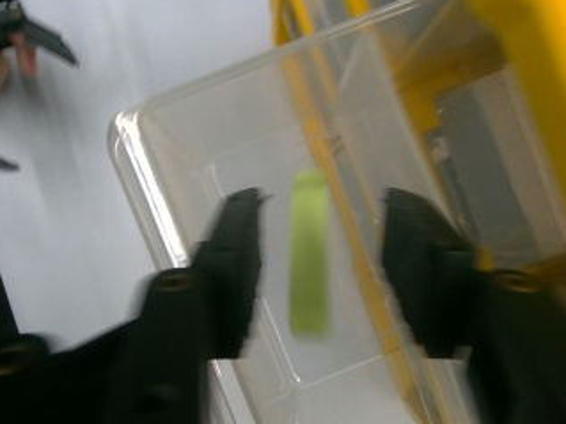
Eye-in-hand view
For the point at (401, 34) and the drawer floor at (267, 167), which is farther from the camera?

the drawer floor at (267, 167)

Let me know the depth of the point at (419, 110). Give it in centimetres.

approx. 18.5 cm

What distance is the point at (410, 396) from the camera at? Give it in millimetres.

approx. 383 mm

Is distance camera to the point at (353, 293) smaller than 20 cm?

no

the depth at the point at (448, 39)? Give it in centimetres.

approx. 15.5 cm

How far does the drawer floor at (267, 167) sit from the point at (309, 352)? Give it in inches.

approx. 7.5 in

